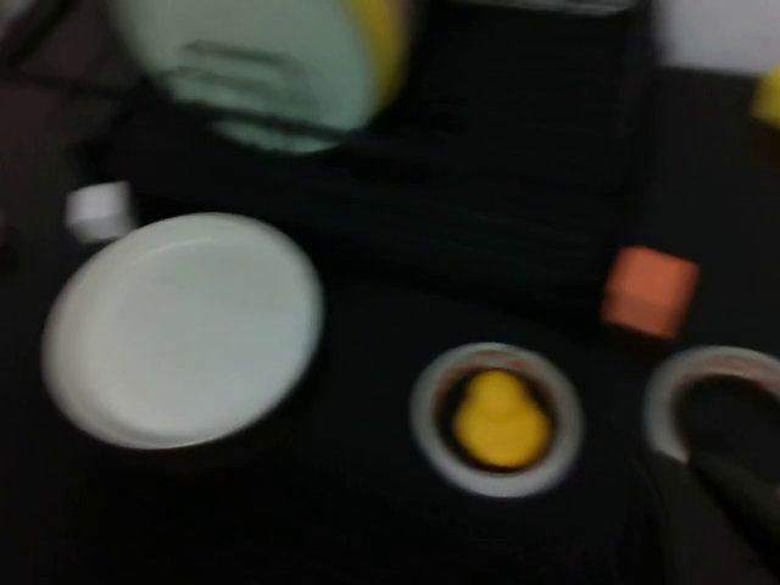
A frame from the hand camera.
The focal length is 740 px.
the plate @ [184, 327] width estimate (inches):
7.8
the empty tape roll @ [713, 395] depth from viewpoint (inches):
17.0
